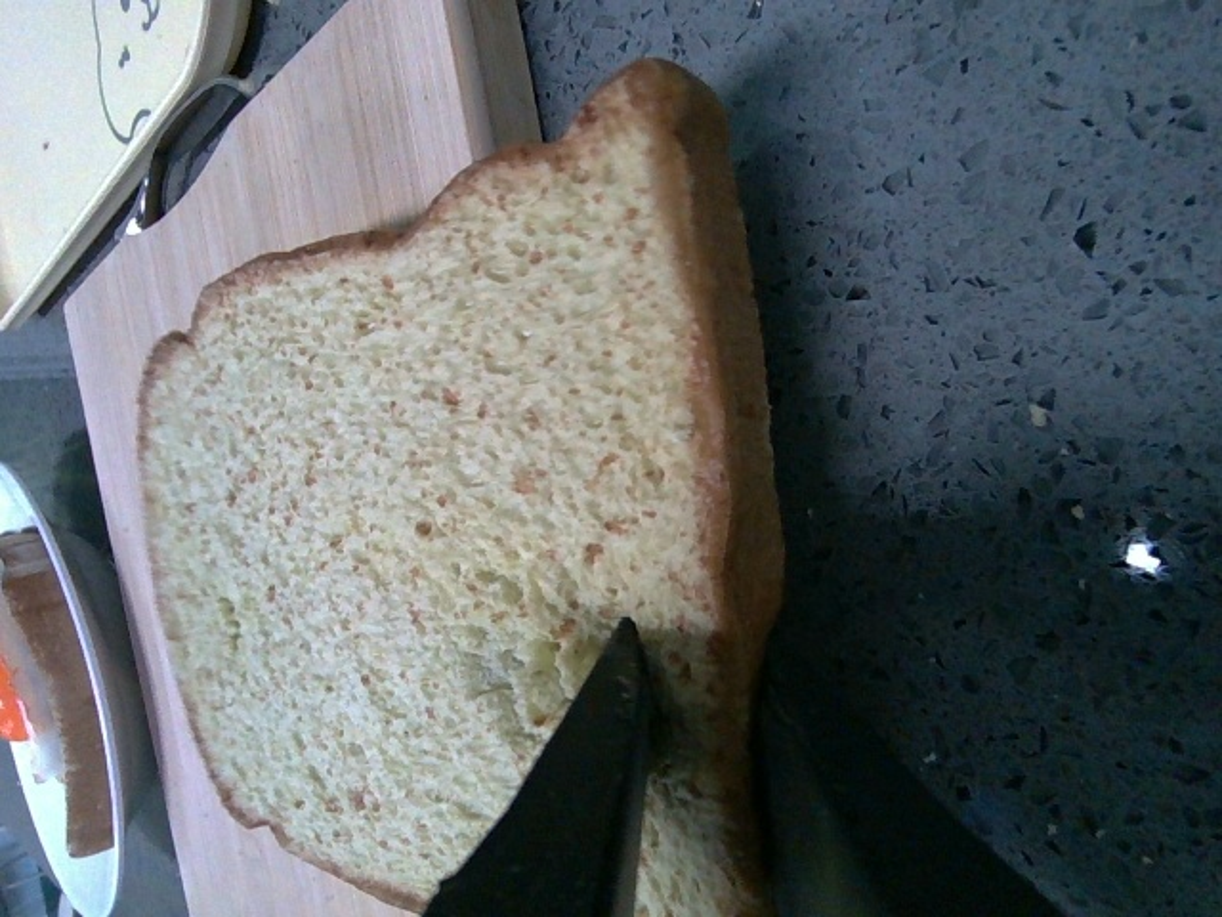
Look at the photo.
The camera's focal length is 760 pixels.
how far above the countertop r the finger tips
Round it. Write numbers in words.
two centimetres

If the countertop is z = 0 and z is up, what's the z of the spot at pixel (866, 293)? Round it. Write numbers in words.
zero centimetres

